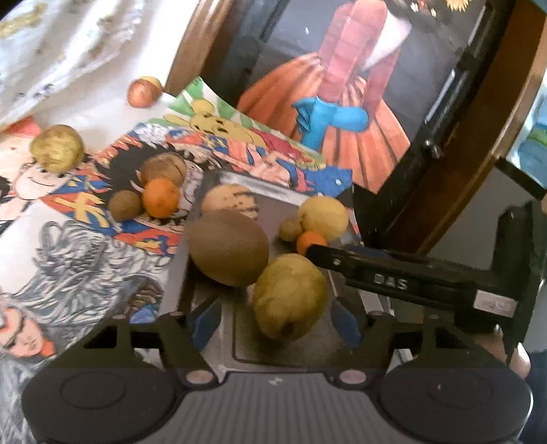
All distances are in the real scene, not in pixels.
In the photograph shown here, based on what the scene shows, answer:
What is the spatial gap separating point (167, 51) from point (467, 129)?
3.183 feet

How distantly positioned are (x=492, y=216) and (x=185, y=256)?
77.5cm

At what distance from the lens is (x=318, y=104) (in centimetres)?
76.5

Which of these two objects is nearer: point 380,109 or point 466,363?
point 466,363

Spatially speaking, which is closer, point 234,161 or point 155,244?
point 155,244

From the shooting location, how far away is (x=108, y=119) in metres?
0.351

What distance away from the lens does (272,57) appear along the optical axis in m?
0.677

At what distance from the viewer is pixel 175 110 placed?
0.482 meters

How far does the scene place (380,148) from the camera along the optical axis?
0.844 metres

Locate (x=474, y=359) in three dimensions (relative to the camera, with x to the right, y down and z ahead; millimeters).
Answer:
(58, 38, 50)

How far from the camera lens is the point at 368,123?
793 millimetres

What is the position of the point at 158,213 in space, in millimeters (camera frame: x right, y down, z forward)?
(-103, -9, 218)

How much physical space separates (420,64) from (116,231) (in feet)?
3.126

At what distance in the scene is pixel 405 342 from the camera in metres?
0.077

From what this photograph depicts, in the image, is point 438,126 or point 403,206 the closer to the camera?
point 438,126

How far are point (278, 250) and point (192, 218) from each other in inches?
3.62

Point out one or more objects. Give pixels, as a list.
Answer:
- brushed-metal tray (216, 180)
- lumpy yellow-green pear (290, 296)

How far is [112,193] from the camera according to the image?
0.735 feet
